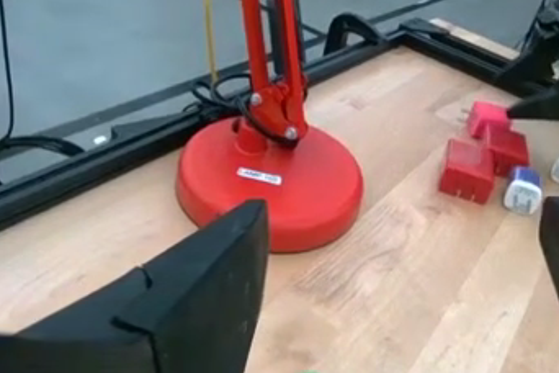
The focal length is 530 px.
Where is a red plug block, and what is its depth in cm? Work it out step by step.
Position in the image: (489, 118)
Edge pixels: (468, 120), (509, 120)
Size in the image = 509 − 468 = 41 px
True size ≈ 4.2 cm
Depth = focal length × true size / size in the image = 530 × 4.2 / 41 = 54.3 cm
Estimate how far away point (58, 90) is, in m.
1.95
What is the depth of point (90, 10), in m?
2.57
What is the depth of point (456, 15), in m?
3.80
